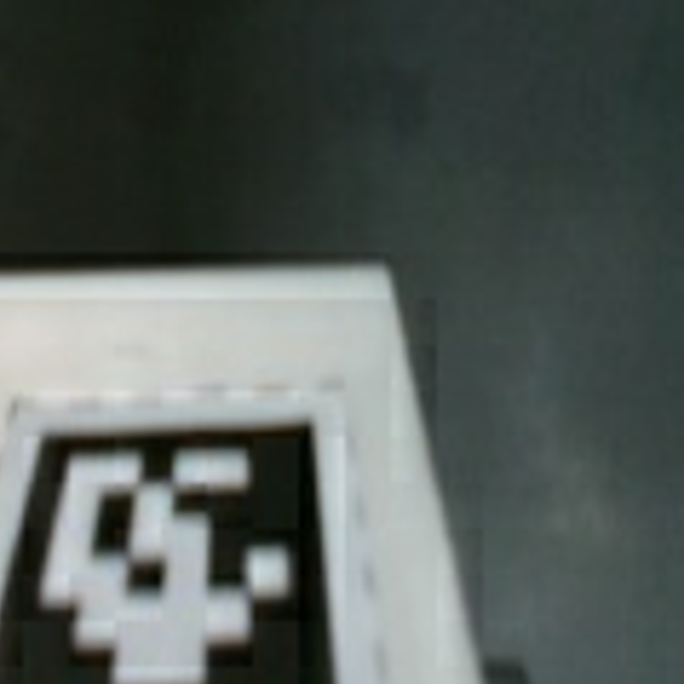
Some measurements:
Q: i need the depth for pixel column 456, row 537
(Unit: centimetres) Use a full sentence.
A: The estimated depth of pixel column 456, row 537 from the camera is 14.6cm.
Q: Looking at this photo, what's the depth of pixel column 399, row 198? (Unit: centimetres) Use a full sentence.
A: Seen from the camera, pixel column 399, row 198 lies at a depth of 13.3cm.
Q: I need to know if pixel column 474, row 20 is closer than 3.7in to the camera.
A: no
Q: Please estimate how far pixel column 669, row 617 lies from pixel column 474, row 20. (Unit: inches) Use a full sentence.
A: From pixel column 669, row 617 to pixel column 474, row 20 it is 2.5in.
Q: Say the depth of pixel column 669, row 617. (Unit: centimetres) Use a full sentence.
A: Pixel column 669, row 617 appears at a camera distance of 15.1cm.
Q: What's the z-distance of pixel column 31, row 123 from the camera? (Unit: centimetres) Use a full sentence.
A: Looking through the camera, pixel column 31, row 123 is about 12.7cm away.
